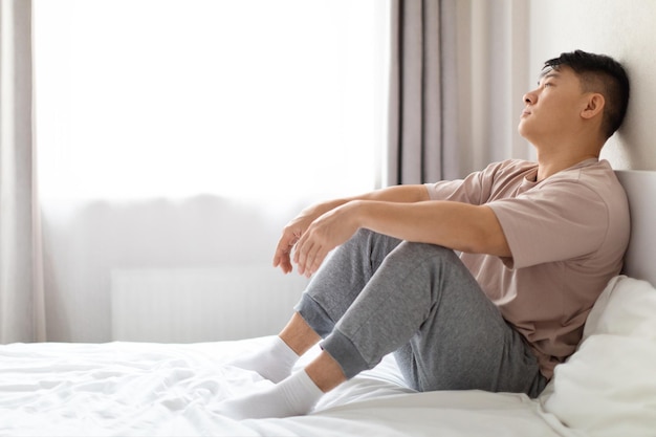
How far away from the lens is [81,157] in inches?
110

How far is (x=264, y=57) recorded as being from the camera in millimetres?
2895

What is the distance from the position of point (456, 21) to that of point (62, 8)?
1.52 meters

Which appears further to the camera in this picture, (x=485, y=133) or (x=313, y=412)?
(x=485, y=133)

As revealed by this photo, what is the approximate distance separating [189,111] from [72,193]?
545mm

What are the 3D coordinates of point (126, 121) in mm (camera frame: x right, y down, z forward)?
(-776, -375, 2807)

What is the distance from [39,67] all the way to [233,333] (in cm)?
126

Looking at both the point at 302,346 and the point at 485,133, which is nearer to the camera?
the point at 302,346

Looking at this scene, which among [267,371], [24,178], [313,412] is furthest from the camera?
[24,178]

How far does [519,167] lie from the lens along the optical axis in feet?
6.66

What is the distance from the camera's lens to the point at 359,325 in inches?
59.2

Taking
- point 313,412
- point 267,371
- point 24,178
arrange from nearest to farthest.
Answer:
point 313,412, point 267,371, point 24,178

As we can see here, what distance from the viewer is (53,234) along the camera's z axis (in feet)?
9.21

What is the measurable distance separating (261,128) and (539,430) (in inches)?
71.1

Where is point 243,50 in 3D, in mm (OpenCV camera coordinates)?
(-333, -661, 2879)

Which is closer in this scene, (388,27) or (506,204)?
(506,204)

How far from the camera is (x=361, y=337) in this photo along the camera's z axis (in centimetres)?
150

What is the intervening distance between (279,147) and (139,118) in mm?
550

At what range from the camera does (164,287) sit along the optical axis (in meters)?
2.84

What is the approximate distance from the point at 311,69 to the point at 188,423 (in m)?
1.80

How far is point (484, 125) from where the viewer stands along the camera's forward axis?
298 cm

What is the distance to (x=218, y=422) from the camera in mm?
1451

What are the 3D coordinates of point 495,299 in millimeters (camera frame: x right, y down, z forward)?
(409, 197, 1785)
